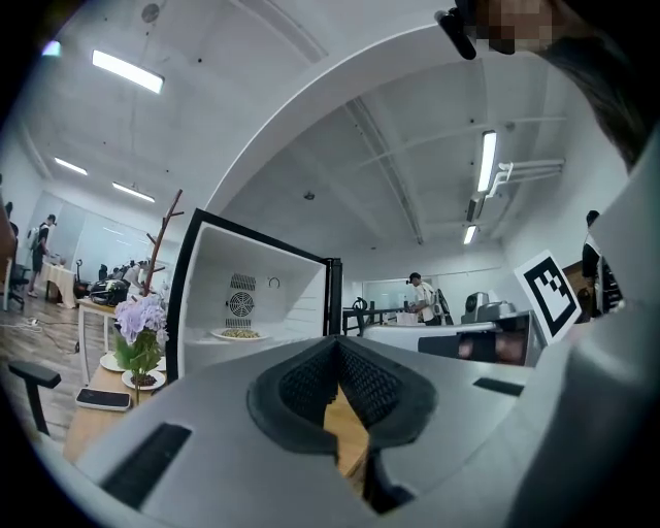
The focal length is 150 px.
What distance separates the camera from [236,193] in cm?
141.2

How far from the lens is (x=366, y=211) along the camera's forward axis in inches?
144.10

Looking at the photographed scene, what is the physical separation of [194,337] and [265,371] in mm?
334

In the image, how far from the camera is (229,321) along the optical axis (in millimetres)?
421

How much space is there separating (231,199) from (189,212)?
7.683ft

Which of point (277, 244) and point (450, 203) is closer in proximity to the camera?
point (277, 244)

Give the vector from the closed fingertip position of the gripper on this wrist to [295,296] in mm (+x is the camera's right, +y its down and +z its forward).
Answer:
(-139, 71, 440)

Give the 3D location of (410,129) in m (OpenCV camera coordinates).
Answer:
(1.136, -1.906, 1.672)

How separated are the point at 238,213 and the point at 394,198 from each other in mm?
3855

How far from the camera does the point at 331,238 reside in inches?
196.39

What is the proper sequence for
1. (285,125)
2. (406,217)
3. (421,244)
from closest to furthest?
1. (285,125)
2. (406,217)
3. (421,244)

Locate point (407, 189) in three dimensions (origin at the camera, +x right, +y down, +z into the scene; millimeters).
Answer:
(1575, -1514, 2847)

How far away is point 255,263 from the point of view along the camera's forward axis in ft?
1.536

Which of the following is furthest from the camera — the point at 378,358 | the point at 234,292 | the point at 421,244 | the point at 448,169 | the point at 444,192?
the point at 421,244

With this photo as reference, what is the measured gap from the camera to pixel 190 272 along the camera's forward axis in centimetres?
22.1

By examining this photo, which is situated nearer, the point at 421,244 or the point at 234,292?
the point at 234,292

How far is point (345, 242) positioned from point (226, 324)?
4.955 meters

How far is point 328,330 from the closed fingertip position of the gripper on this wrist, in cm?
38.2

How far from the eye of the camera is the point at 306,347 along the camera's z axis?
97 mm

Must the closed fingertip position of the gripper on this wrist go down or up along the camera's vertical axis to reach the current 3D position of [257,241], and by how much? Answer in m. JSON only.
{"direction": "up", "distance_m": 0.101}

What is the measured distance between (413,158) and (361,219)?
198.8cm

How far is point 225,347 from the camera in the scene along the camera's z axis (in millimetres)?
264

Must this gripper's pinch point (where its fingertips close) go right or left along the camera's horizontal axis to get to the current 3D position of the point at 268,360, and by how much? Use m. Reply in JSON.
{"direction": "left", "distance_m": 0.045}

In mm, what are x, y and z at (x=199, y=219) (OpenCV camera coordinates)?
(-253, -84, 241)

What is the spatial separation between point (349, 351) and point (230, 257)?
0.446 meters

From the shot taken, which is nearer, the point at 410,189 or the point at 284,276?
the point at 284,276

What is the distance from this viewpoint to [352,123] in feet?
5.562
